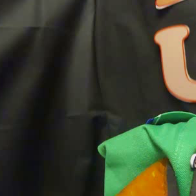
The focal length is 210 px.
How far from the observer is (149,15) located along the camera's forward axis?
766 millimetres

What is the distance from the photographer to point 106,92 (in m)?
0.937

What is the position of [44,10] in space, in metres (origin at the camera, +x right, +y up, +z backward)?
(-0.248, 0.374, -0.756)

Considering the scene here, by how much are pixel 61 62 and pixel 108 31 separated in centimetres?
27.2

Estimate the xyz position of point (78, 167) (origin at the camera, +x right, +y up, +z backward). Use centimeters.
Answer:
(-10.9, -33.7, -84.8)

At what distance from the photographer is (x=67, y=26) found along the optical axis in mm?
853

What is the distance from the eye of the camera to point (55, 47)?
81.9 cm

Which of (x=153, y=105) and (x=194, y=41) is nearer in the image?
(x=194, y=41)

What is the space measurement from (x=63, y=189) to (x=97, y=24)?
2.800 feet

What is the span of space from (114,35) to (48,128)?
53.2 centimetres

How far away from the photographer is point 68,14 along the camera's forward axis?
0.850 m

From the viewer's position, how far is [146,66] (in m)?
0.803

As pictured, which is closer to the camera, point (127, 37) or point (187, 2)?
point (187, 2)

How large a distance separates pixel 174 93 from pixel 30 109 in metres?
0.535

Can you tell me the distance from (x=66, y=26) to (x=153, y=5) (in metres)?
0.384

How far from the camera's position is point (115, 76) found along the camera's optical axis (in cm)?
89.8

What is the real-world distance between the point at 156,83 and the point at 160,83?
1.5 centimetres

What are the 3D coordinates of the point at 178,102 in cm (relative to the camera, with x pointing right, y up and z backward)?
(28.5, -2.2, -71.1)

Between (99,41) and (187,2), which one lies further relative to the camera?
(99,41)

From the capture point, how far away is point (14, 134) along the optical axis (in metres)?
0.691

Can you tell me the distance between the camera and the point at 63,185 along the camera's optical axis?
2.597ft
